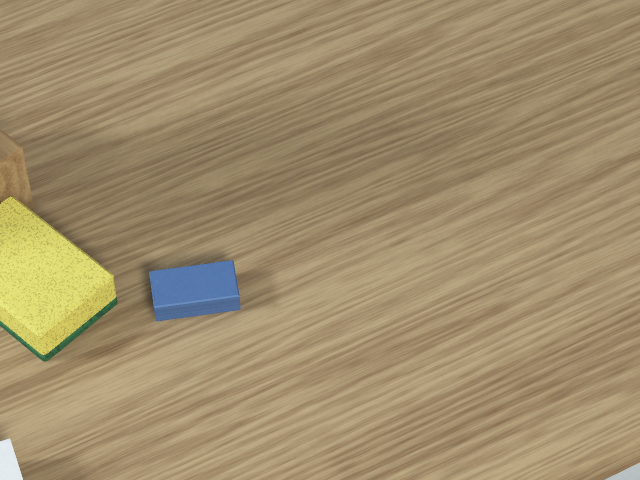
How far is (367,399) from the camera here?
111.7cm

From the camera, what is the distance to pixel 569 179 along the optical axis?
1218mm

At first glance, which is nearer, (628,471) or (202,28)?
(202,28)

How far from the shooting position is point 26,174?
3.877 ft

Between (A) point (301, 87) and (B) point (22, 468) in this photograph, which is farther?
(A) point (301, 87)

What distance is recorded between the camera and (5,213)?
1.167 m

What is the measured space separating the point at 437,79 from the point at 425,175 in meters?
0.083

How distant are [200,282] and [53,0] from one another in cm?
27.7

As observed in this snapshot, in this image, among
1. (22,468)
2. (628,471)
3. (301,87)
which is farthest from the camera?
(628,471)

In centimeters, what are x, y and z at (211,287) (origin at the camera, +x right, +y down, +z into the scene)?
(-6.5, 2.8, 114.9)

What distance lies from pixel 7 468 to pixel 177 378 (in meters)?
0.120

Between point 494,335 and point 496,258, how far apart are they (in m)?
0.058

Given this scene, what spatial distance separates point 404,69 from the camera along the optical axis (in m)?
1.277

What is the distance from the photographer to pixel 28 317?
3.673 ft

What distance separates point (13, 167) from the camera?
3.828ft

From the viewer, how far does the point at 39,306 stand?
112.4 centimetres

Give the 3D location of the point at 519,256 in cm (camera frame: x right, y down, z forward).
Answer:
(12.2, 1.0, 118.1)
